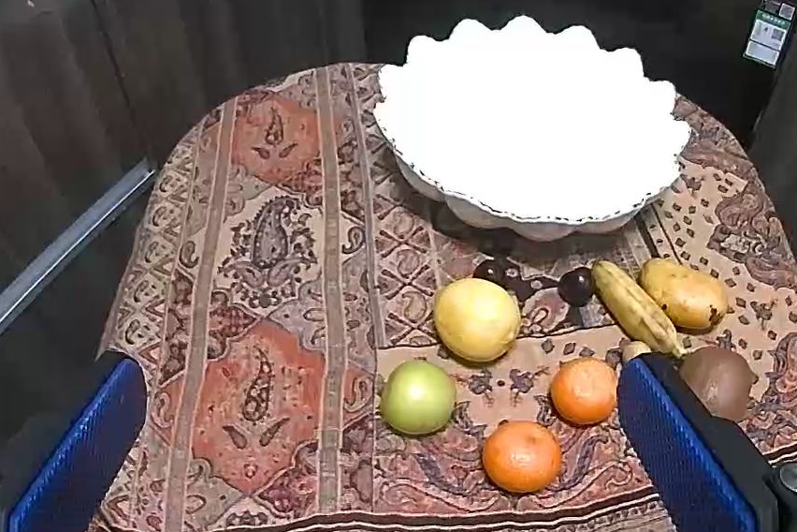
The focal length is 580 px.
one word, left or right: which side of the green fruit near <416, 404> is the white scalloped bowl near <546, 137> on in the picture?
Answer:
Right.
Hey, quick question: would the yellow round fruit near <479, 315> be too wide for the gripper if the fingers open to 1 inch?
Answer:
Yes.
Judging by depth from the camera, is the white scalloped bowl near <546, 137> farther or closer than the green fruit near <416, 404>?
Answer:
Farther.
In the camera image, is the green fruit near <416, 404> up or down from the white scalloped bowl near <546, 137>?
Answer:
Down.
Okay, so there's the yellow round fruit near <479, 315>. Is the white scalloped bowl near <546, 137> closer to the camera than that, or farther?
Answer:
Farther.
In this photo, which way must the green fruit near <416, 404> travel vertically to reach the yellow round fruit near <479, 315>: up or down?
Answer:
Up.
